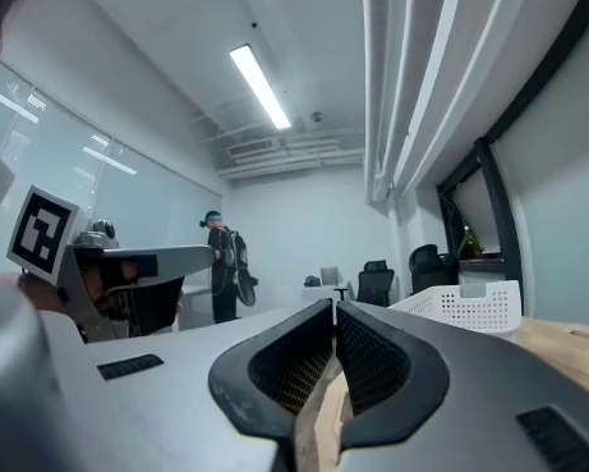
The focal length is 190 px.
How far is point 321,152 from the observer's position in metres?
2.922

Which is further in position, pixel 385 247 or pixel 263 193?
pixel 263 193

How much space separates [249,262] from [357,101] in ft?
10.659

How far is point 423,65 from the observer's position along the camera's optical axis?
1.983 feet

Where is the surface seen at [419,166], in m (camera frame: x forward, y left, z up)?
(1.630, -1.286, 0.696)

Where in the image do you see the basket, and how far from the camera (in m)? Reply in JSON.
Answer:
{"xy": [478, 308], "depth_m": 0.388}

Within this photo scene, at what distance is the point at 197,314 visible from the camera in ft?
9.875

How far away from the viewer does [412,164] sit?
1.697 metres

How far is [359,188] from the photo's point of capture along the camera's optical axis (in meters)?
3.124

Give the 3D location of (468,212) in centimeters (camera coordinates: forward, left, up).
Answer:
(144.8, -173.7, 17.6)

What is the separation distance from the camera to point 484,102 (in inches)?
21.65

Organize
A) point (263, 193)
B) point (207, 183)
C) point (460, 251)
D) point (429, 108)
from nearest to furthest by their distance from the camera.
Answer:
point (429, 108) → point (460, 251) → point (207, 183) → point (263, 193)

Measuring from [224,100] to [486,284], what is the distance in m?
3.408

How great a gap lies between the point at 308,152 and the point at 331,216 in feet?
3.792

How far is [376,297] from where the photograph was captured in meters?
2.304

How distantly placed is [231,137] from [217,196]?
113.4cm

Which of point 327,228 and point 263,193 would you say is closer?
point 327,228

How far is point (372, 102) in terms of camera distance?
0.947m
